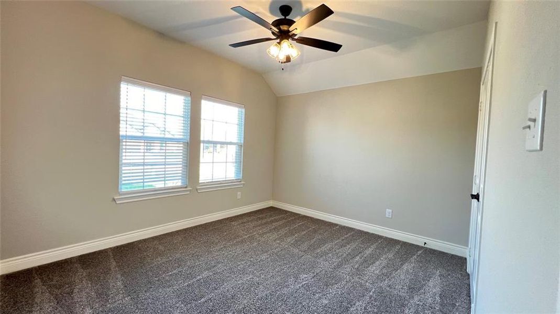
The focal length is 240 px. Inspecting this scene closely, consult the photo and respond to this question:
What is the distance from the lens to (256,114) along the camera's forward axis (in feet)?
14.9

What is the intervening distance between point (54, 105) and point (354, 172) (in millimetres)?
3901

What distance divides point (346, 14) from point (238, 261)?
2.85 meters

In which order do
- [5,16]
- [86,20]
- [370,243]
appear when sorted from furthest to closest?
[370,243] > [86,20] > [5,16]

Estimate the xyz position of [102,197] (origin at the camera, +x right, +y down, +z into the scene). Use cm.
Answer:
(-206, 47, 276)

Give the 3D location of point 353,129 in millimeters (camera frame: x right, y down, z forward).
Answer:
(1221, -455, 3922)

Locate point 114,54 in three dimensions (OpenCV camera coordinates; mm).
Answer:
(-1914, -1188, 2752)

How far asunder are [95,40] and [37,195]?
1.73 meters

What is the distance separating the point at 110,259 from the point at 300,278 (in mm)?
2020

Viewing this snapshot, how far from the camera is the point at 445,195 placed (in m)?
3.13

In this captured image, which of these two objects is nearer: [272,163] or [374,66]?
[374,66]

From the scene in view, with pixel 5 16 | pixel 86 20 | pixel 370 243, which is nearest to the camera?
pixel 5 16

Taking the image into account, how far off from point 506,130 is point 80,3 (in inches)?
145

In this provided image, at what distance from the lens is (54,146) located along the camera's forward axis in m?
2.40

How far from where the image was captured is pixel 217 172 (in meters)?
4.02

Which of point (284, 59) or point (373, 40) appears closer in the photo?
point (284, 59)

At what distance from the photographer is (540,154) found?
537 millimetres

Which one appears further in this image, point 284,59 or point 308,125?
point 308,125

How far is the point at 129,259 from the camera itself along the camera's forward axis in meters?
2.54

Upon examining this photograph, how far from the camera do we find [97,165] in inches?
106

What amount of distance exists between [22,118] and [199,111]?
1.87 meters

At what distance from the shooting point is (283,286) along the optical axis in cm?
219

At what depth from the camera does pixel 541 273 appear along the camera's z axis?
1.57 feet
